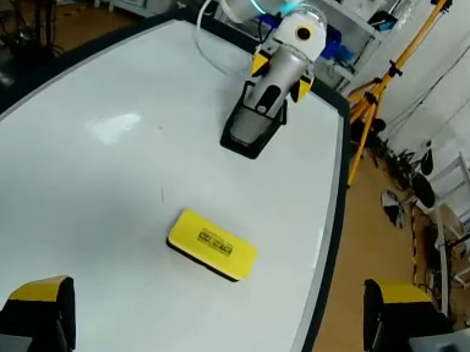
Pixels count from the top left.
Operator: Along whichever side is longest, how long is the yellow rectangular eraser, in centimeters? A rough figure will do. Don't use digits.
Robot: Eleven centimetres
